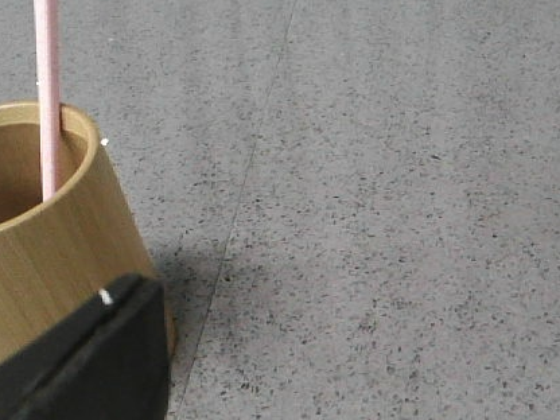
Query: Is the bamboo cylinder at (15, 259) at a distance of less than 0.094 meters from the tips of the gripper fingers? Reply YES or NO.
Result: NO
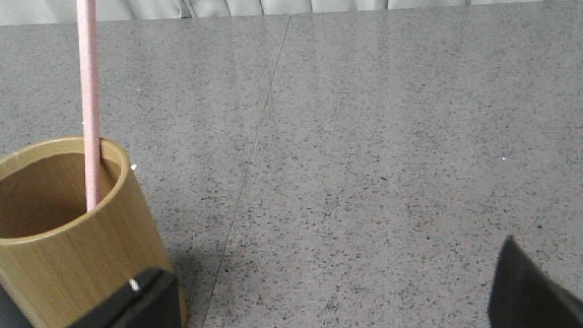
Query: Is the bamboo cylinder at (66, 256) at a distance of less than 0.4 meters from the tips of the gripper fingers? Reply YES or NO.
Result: YES
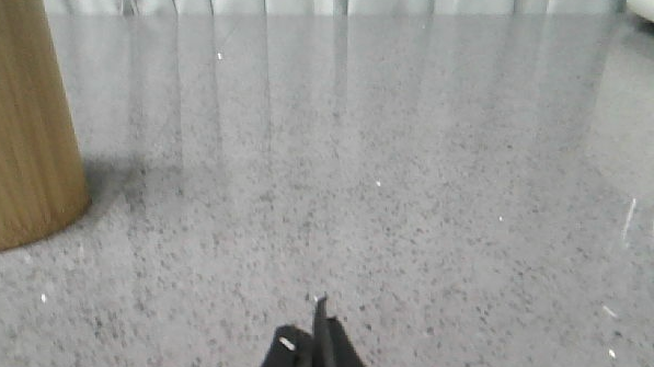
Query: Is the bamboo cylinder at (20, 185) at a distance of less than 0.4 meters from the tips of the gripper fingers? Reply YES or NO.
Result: YES
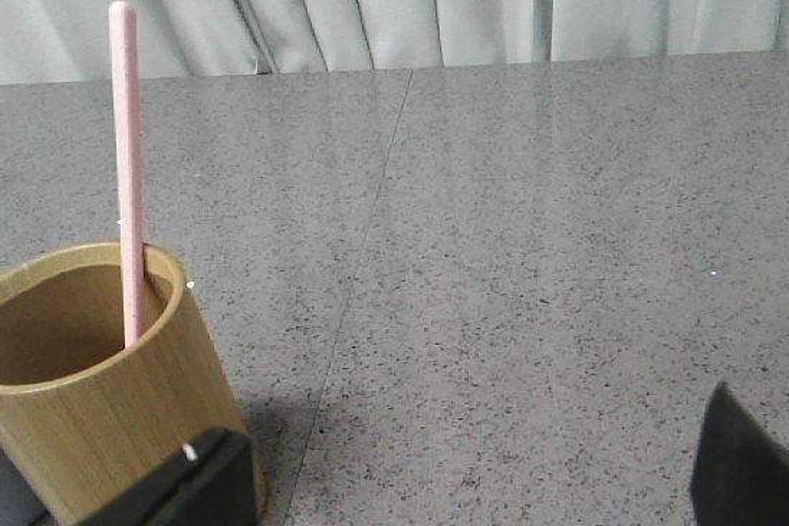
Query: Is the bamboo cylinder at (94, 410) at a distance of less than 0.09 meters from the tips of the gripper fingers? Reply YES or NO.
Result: NO
